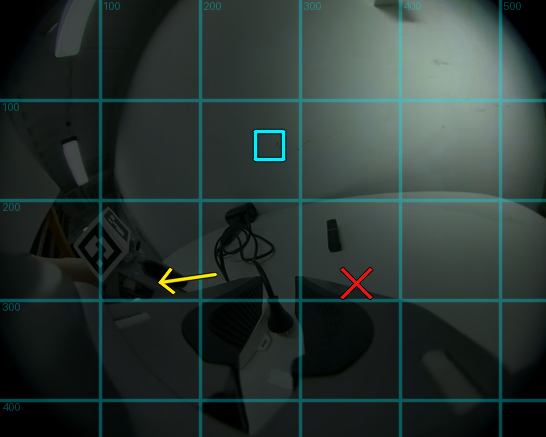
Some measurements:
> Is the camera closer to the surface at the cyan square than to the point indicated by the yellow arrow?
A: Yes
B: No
B
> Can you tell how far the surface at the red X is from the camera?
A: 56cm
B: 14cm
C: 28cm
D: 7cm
B
